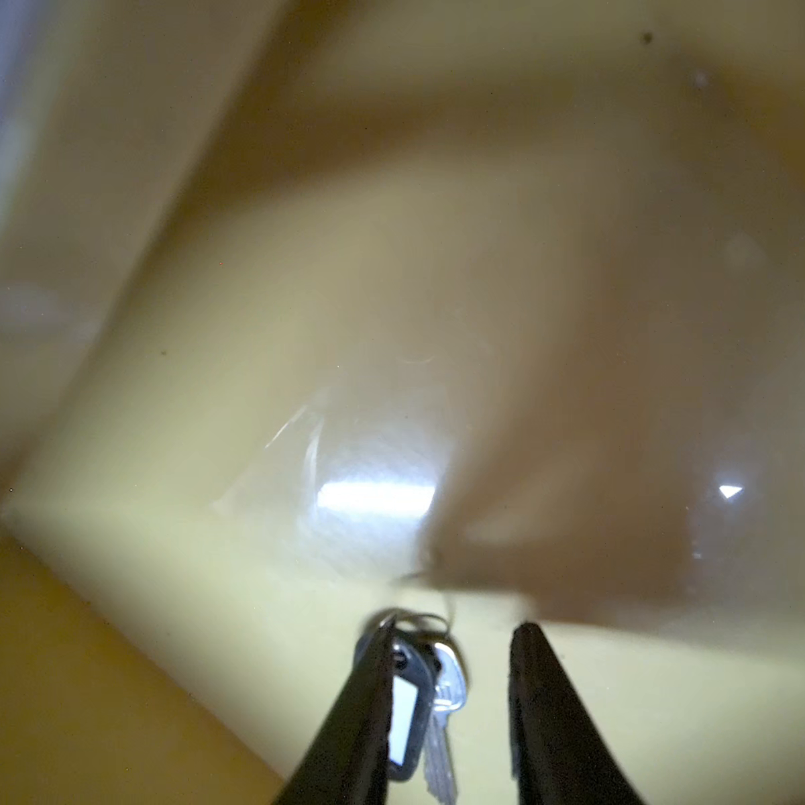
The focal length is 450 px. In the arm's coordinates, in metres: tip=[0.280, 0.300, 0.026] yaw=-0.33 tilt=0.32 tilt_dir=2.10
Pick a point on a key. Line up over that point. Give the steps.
Key: at (450, 680)
Spot straight below the gripper: (474, 603)
Error right in the image ~ -0.005 m
Error up in the image ~ -0.022 m
Image right, in the arm's axes = (cos(yaw), sin(yaw)) = (cos(-0.33), sin(-0.33)) = (0.946, -0.324)
Image up, in the arm's axes = (-sin(yaw), cos(yaw)) = (0.324, 0.946)
Move = error right * image right + error up * image up = -0.005 * (0.946, -0.324) + (-0.022) * (0.324, 0.946) = (-0.012, -0.019) m
Target = tip + move = (0.280, 0.300) + (-0.012, -0.019) = (0.268, 0.281) m
Distance to move = sqrt((-0.012)**2 + (-0.019)**2) = 0.022 m
Lined up before the move (within 0.02 m)? 0.022 >= 0.02, so no
